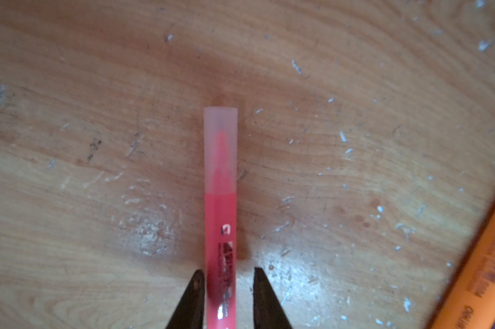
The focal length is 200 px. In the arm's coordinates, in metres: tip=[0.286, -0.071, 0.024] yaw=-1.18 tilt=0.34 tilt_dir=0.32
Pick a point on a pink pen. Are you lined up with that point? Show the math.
Pink pen: at (223, 273)
Going straight down, the gripper lands at: (223, 279)
Error right in the image ≈ 0.000 m
Error up in the image ≈ 0.006 m
Image right, in the arm's axes = (cos(yaw), sin(yaw)) = (cos(-1.18), sin(-1.18)) = (0.381, -0.925)
Image up, in the arm's axes = (-sin(yaw), cos(yaw)) = (0.925, 0.381)
Move = error right × image right + error up × image up = 0.000 × (0.381, -0.925) + 0.006 × (0.925, 0.381) = (0.006, 0.002) m
Target = tip + move = (0.286, -0.071) + (0.006, 0.002) = (0.292, -0.069) m
Length of the move = √(0.006² + 0.002²) = 0.006 m
Lined up (within 0.02 m)? 0.006 < 0.02, so yes
